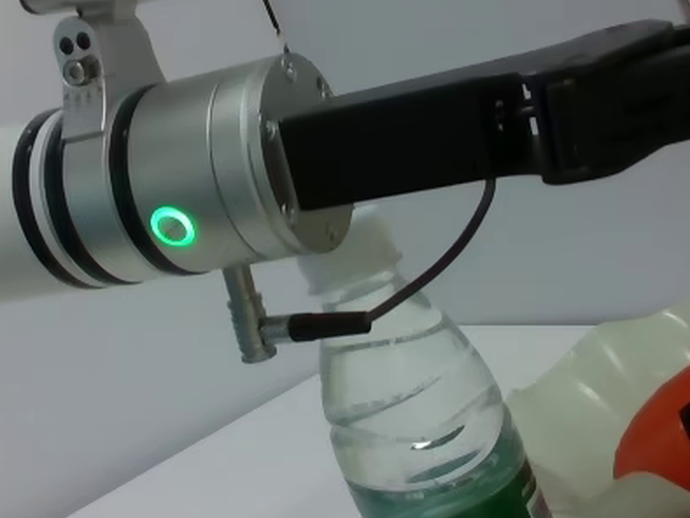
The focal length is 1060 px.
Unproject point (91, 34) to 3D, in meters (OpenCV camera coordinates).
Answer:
(-0.070, -0.062, 0.293)

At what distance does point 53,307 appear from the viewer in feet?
2.710

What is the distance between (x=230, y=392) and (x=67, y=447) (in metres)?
0.138

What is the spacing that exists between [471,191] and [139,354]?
297mm

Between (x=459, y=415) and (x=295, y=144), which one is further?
(x=459, y=415)

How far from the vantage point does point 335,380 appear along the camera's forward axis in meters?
0.345

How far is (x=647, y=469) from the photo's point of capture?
385 millimetres

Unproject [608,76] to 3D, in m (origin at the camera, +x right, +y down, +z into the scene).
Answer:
(0.058, -0.040, 0.236)

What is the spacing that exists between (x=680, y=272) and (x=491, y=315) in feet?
0.662

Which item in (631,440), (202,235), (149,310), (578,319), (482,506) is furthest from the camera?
(149,310)

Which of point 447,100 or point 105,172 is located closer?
point 447,100

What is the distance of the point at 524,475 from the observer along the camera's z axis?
346 mm

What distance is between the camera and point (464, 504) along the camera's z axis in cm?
33.2

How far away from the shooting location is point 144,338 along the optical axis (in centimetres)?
85.6

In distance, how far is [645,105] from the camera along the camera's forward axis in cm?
23.8

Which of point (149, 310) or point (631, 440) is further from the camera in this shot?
point (149, 310)

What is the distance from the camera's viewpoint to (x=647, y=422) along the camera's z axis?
0.406 metres

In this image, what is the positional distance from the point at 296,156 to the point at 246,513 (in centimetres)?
43.0

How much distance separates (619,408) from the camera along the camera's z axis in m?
0.494

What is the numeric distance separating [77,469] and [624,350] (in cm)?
48.4

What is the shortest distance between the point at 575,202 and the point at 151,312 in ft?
1.165

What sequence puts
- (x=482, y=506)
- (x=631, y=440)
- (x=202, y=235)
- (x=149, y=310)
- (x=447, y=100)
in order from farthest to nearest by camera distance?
(x=149, y=310) > (x=631, y=440) > (x=482, y=506) > (x=202, y=235) > (x=447, y=100)

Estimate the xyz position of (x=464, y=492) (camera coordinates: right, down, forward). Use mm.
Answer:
(37, 73, 332)
